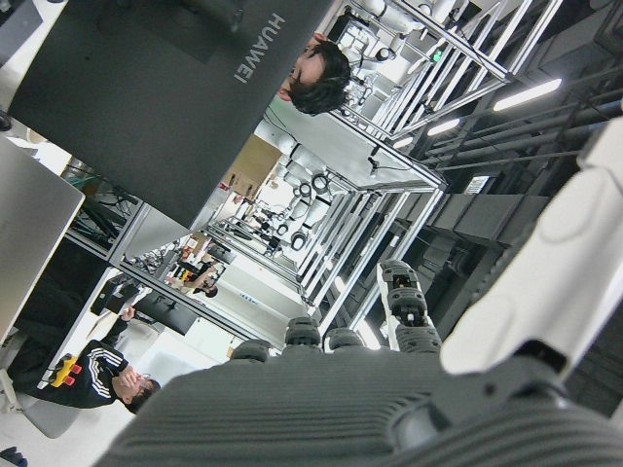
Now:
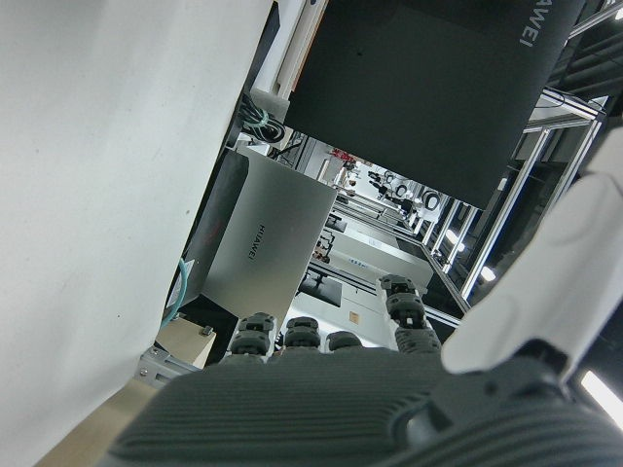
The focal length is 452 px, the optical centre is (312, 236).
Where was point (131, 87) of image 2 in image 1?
out of view
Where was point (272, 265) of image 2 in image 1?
[9, 263]
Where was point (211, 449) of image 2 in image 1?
on the gripper
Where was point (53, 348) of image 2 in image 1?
out of view
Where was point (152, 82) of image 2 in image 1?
out of view
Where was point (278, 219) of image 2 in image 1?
[23, 215]
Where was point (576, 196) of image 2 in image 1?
on the gripper
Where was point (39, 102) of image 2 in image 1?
out of view
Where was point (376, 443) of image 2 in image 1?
on the gripper
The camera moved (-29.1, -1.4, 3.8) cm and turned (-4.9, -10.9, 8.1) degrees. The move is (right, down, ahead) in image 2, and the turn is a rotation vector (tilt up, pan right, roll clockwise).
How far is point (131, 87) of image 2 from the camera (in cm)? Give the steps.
Same point in image 1: out of view, so can't triangulate
Depth by eye ~ 27.9 cm
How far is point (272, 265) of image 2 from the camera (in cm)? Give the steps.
Same point in image 1: (9, 263)
Lens distortion: small
Without the rotation = (9, 263) rotated by (4.9, 10.9, -8.1) degrees = (125, 256)
Shift in x = 125 - 272 = -147 px
Pixels from centre = 125 - 312 = -187 px
Depth = (focal length * move right - pixels from centre * move ahead) / shift = (452 * (-29.1) - (-187) * 3.8) / (-147) = (-13153.2 - (-710.6)) / (-147) = -12442.6 / (-147) = 84.6 cm
